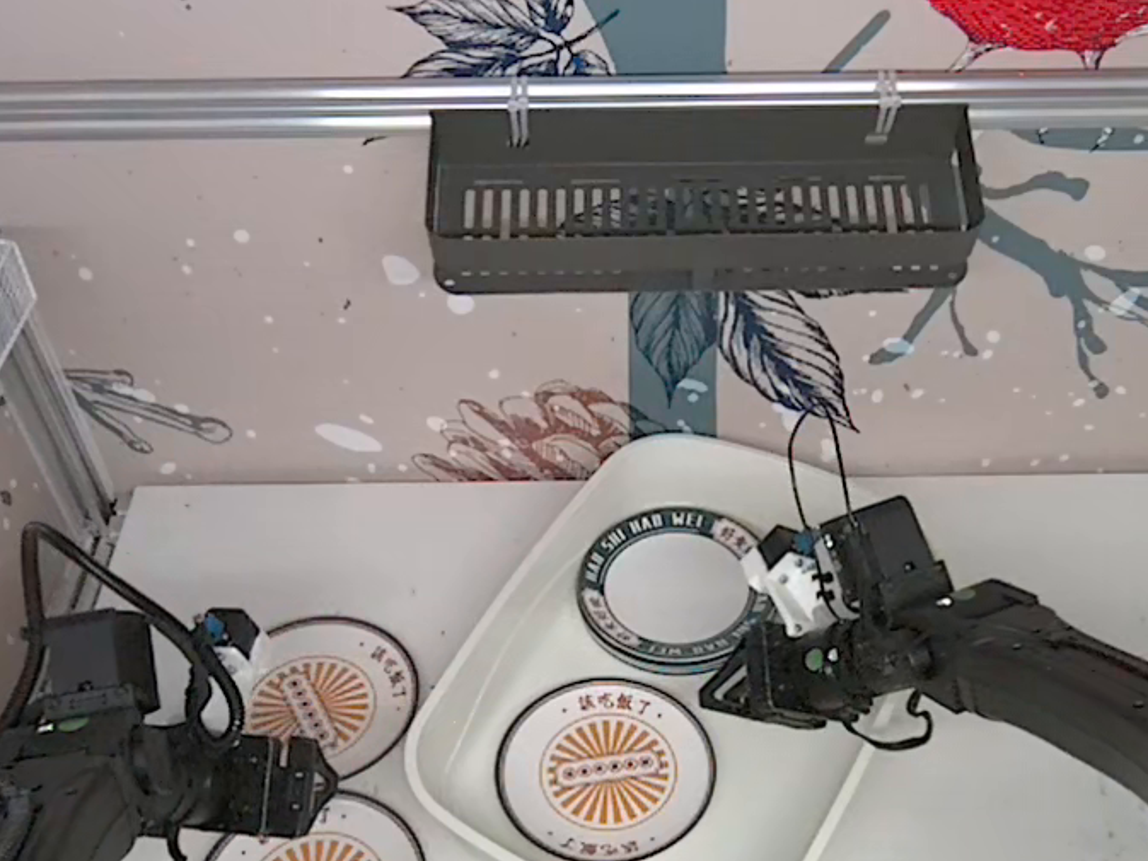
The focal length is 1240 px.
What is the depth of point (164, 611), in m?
0.822
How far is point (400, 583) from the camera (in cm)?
116.4
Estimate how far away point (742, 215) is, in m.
1.070
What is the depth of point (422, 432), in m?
1.226
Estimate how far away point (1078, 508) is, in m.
1.229
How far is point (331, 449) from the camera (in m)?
1.238
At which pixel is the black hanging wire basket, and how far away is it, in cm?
(592, 210), 106.9 cm
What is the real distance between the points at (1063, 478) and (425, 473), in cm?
64.5
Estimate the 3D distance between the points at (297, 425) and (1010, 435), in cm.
70.5
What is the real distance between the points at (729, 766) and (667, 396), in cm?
38.6
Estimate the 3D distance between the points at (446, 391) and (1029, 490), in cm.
59.2
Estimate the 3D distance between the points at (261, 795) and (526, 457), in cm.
54.1
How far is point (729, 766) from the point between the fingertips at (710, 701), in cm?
8.1
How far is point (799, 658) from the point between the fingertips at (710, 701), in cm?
11.5
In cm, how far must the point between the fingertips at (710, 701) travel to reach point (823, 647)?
13.4
